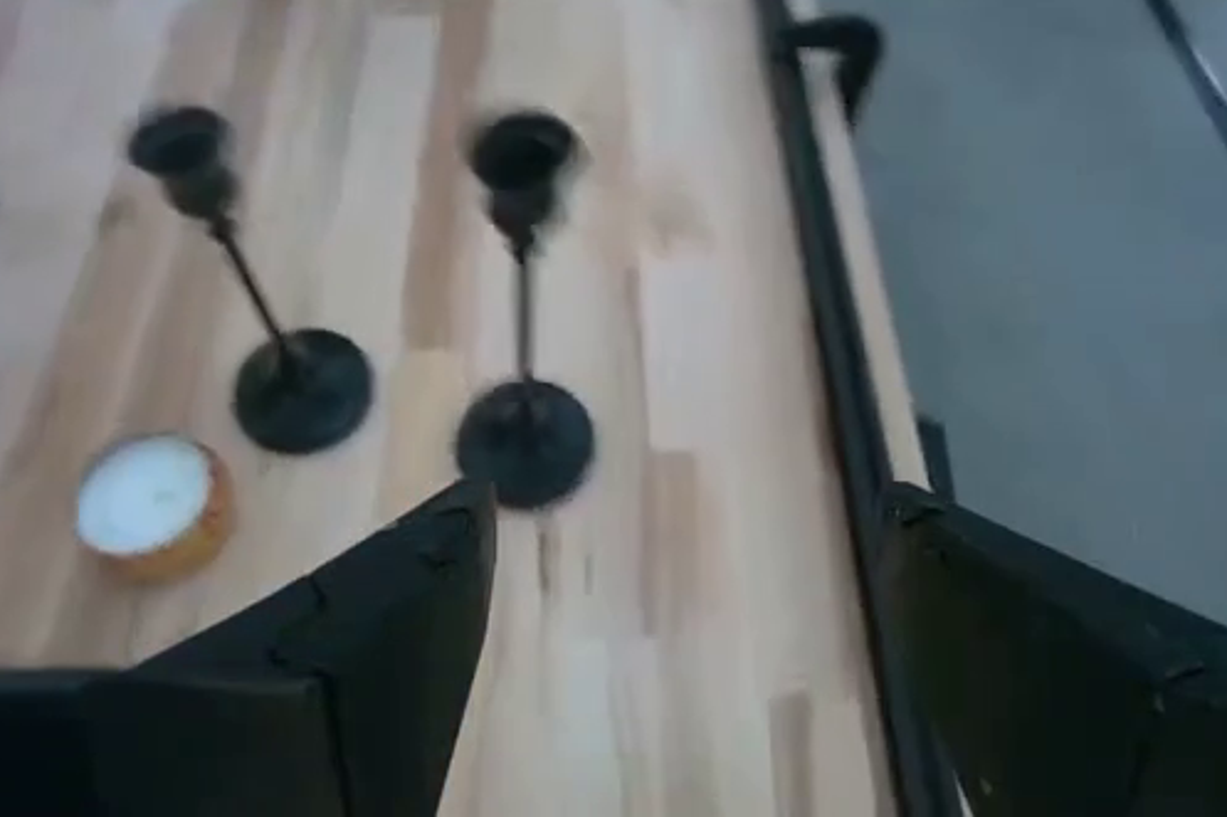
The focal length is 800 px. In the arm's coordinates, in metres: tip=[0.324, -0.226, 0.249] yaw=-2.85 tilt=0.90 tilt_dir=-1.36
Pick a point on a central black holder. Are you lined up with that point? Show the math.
Central black holder: at (302, 386)
Spot straight below the gripper: (579, 739)
Offset right in the picture: about -0.139 m
Offset up in the picture: about 0.153 m
Picture right, in the arm's axes = (cos(yaw), sin(yaw)) = (cos(-2.85), sin(-2.85)) = (-0.958, -0.287)
Picture up, in the arm's axes = (-sin(yaw), cos(yaw)) = (0.287, -0.958)
Move = offset right * picture right + offset up * picture up = -0.139 * (-0.958, -0.287) + 0.153 * (0.287, -0.958) = (0.177, -0.107) m
New position = tip + move = (0.324, -0.226) + (0.177, -0.107) = (0.501, -0.333) m
Length of the move = sqrt(0.177^2 + (-0.107)^2) = 0.207 m
Lined up (within 0.02 m)? 0.207 >= 0.02, so no
